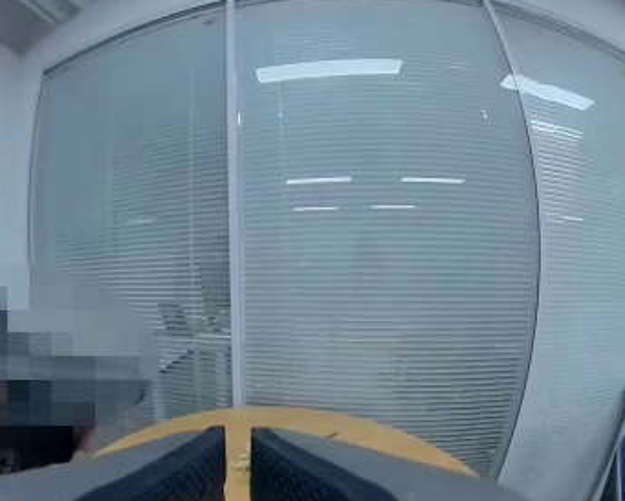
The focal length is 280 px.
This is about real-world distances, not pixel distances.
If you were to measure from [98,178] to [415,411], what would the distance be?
63.38 inches

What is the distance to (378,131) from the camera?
0.998m

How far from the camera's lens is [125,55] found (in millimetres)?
1011

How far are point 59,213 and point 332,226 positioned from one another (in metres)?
1.259

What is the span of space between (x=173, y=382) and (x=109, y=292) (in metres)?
0.482

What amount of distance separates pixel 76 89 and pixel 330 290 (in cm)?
158.8

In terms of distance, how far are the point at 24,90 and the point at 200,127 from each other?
4.430 ft

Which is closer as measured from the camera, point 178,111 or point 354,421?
point 354,421

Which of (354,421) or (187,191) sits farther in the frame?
(187,191)

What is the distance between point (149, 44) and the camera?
1013mm

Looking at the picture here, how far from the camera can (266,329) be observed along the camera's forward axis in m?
0.948

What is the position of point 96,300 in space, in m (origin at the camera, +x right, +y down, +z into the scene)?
(-0.930, 0.200, 0.947)

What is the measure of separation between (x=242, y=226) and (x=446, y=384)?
92.6 cm

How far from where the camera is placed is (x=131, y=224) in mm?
970

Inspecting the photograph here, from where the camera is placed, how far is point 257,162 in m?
0.986

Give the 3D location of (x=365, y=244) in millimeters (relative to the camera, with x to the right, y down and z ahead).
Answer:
(181, -20, 969)

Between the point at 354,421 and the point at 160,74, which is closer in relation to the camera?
the point at 354,421

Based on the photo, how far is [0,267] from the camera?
35.03 inches

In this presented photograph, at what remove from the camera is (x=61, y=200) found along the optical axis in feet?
3.206

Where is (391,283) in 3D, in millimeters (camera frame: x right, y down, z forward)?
(270, 108, 960)

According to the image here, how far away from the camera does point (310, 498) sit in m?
0.063
